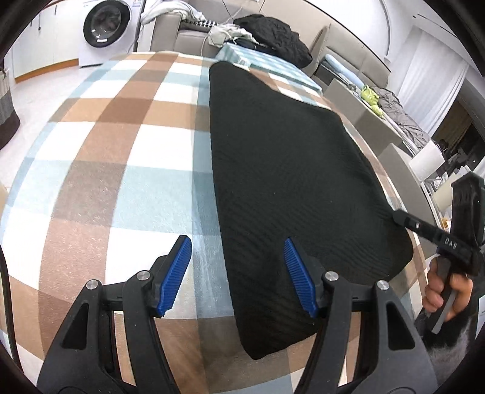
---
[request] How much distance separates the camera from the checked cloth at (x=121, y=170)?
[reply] Depth: 162 mm.
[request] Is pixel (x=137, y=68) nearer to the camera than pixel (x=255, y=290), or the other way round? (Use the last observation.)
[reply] That's pixel (x=255, y=290).
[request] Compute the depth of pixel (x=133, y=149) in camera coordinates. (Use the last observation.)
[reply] Roughly 181 mm.
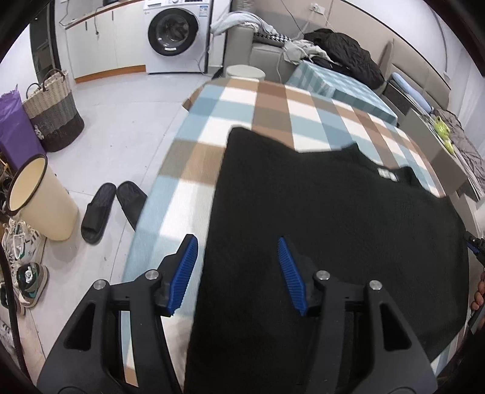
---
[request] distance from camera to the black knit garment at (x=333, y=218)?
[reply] Looks like 184 mm.
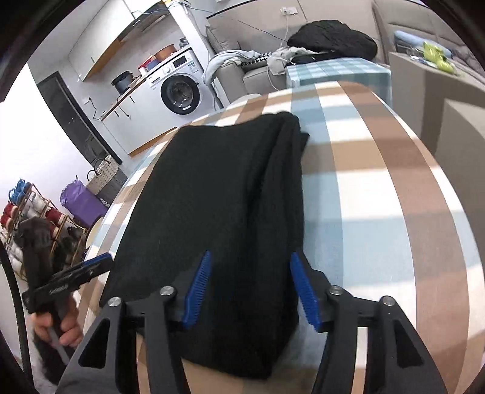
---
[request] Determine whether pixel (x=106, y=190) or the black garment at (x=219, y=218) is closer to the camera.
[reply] The black garment at (x=219, y=218) is closest.
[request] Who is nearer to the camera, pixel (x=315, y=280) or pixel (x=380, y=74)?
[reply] Closer: pixel (x=315, y=280)
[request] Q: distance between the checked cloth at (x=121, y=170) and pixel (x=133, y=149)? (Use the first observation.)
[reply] 31 mm
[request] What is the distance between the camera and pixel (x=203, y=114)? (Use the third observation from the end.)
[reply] Close to 254 mm.
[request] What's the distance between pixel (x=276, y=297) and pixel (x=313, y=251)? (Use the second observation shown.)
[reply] Looks like 60 mm.
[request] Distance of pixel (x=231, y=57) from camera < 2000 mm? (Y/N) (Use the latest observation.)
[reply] Y
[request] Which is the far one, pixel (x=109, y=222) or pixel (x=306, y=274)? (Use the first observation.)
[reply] Looks like pixel (x=109, y=222).
